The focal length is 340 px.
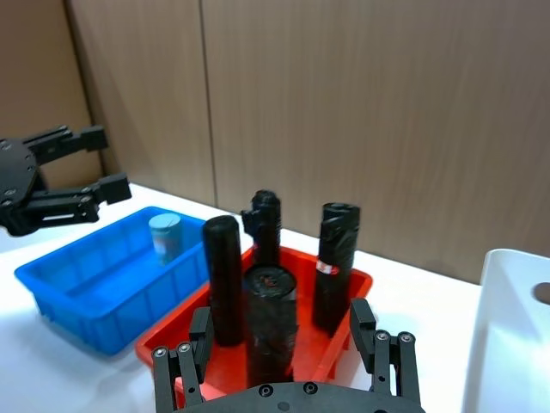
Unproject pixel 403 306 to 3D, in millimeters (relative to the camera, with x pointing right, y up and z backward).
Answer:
(188, -144, -487)

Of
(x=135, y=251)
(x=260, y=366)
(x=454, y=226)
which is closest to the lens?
(x=260, y=366)

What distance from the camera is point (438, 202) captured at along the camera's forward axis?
1.691ft

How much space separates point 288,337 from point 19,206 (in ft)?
0.690

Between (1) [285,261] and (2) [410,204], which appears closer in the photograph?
(1) [285,261]

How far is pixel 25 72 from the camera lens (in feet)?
2.372

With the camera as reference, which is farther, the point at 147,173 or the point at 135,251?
the point at 147,173

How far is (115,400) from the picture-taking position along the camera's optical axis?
1.166 feet

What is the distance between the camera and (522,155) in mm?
434

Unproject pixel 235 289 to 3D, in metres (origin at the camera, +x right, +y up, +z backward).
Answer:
(-0.043, -0.094, -0.385)

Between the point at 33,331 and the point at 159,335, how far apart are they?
0.715 feet

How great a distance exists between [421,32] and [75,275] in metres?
0.598

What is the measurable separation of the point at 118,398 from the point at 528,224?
0.558 meters

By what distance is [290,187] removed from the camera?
64.9 centimetres

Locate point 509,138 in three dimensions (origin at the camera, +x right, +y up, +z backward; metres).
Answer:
(0.306, 0.088, -0.436)

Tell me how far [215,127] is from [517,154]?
0.513 m

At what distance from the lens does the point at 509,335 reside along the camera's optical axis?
428mm

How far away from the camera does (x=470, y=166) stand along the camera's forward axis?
472 mm

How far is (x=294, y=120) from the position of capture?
0.592 metres

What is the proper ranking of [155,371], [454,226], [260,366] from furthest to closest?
[454,226], [260,366], [155,371]

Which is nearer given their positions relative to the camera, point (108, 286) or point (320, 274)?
point (320, 274)

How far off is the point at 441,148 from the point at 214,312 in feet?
1.258

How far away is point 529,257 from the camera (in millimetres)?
395
